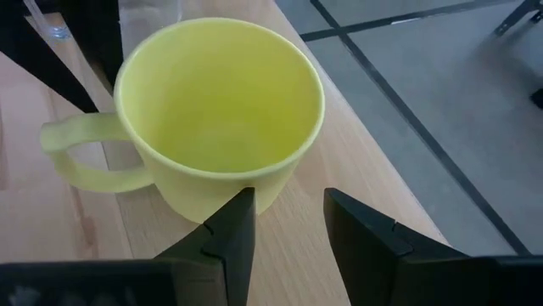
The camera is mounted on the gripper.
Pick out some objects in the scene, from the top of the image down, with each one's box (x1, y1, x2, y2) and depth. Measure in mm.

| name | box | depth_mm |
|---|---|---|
| black chair leg | [0, 1, 98, 113] | 85 |
| yellow mug | [41, 18, 325, 223] | 170 |

